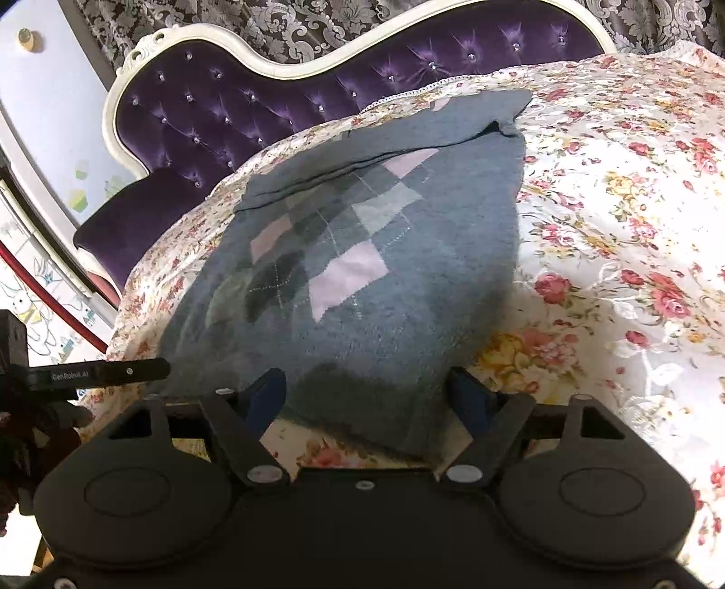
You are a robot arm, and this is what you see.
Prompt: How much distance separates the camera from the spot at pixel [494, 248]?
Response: 192 mm

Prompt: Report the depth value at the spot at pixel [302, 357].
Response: 193 mm

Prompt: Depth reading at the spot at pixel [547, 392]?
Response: 124 mm

